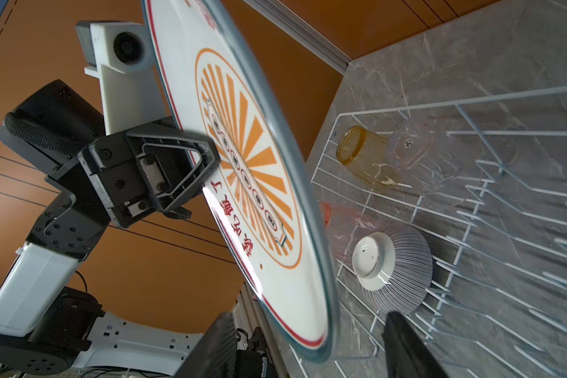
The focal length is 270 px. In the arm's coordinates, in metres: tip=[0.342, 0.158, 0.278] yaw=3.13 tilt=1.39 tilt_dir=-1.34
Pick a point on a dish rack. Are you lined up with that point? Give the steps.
Dish rack: pixel (562, 319)
Where the gripper would land, going straight down: (324, 328)
Error right in the image ≈ 0.010 m
Error up in the image ≈ 0.049 m
Image right, in the arm's axes = (cos(yaw), sin(yaw)) = (cos(3.13), sin(3.13)) = (-1.000, 0.012)
Image up, in the arm's axes = (-sin(yaw), cos(yaw)) = (-0.012, -1.000)
Move = error right * image right + error up * image up = 0.010 * (-1.000, 0.012) + 0.049 * (-0.012, -1.000) = (-0.011, -0.049) m
Target = tip + move = (0.342, 0.158) + (-0.011, -0.049) = (0.331, 0.109) m
Length of the move = sqrt((-0.011)^2 + (-0.049)^2) = 0.050 m
Lined up (within 0.02 m)? 0.050 >= 0.02, so no
